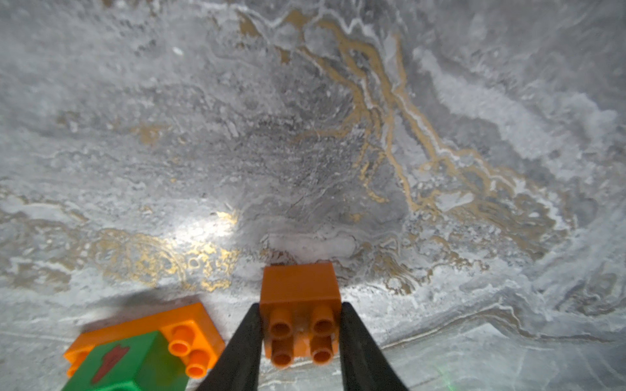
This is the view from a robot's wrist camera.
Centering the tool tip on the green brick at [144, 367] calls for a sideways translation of 2.5 inches to the left.
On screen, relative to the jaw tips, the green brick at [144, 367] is lower.
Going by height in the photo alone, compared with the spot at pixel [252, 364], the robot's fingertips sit higher.
